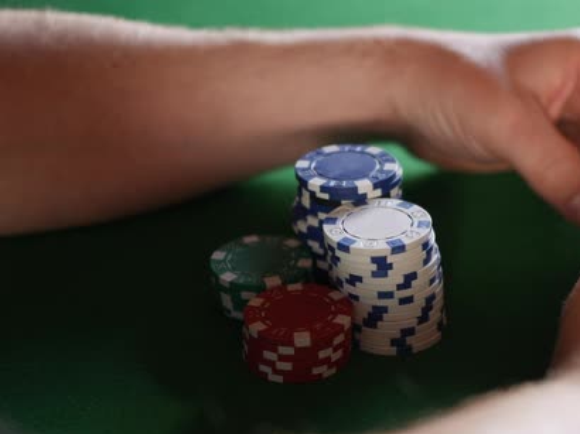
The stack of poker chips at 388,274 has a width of 3.7 centimetres.
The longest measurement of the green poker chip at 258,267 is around 3.8 centimetres.
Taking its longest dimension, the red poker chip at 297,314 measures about 3.9 centimetres.
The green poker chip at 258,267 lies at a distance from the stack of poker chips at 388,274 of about 5.2 centimetres.
